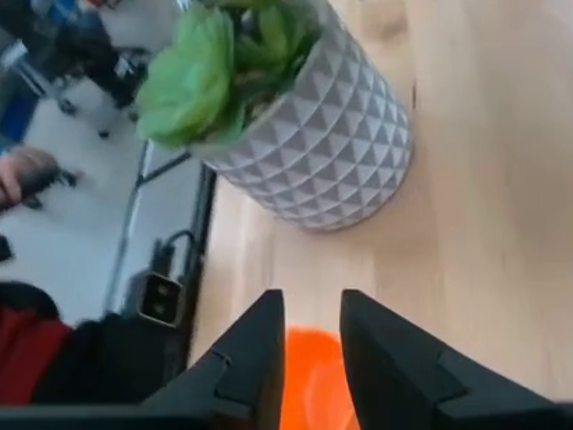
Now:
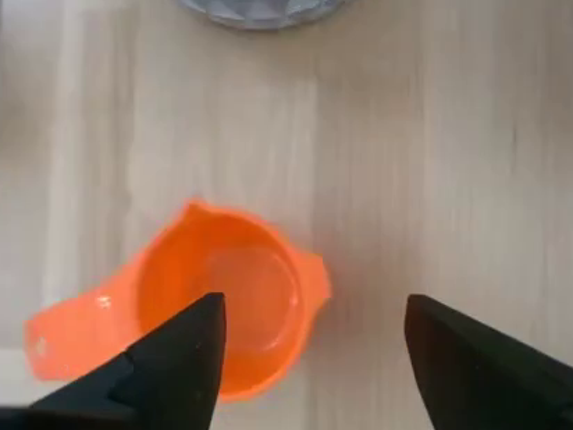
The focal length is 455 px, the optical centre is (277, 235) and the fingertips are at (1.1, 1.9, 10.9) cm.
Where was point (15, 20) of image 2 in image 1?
[215, 254]
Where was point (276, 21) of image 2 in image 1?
[341, 222]
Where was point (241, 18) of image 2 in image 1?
[321, 225]
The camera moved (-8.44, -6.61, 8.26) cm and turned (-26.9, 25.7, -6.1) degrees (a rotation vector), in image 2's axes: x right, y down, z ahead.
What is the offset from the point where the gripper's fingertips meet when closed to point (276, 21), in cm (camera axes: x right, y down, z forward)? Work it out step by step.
Match in image 1: (341, 222)
Lens distortion: small
Corrected for the turn = (341, 222) rotated by (26.9, -25.7, 6.1) degrees = (137, -26)
Shift in x = 137 - 276 = -139 px
Pixels from centre = 137 - 277 = -140 px
Depth = (focal length * move right - pixels from centre * move ahead) / shift = (455 * (-8.44) - (-140) * 8.26) / (-139) = (-3840.2 - (-1156.4)) / (-139) = -2683.8 / (-139) = 19.3 cm
Right of the camera = (x - centre x) * depth / focal length = (276 - 277) * 19.3 / 455 = 0.0 cm
Down from the camera = (y - centre y) * depth / focal length = (21 - 235) * 19.3 / 455 = -9.1 cm
Offset = (right, down, depth) - fingertips = (0.0, -9.1, 19.3) - (1.1, 1.9, 10.9) = (-1.1, -11.0, 8.4) cm
Between the fingers? no
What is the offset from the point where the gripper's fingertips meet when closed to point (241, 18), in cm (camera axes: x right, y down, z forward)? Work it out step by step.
Match in image 1: (321, 225)
Lens distortion: small
Corrected for the turn = (321, 225) rotated by (26.9, -25.7, 6.1) degrees = (112, -28)
Shift in x = 112 - 241 = -129 px
Pixels from centre = 112 - 277 = -165 px
Depth = (focal length * move right - pixels from centre * move ahead) / shift = (455 * (-8.44) - (-165) * 8.26) / (-129) = (-3840.2 - (-1362.9)) / (-129) = -2477.3 / (-129) = 19.2 cm
Right of the camera = (x - centre x) * depth / focal length = (241 - 277) * 19.2 / 455 = -1.5 cm
Down from the camera = (y - centre y) * depth / focal length = (18 - 235) * 19.2 / 455 = -9.2 cm
Offset = (right, down, depth) - fingertips = (-1.5, -9.2, 19.2) - (1.1, 1.9, 10.9) = (-2.6, -11.1, 8.3) cm
Between the fingers? no
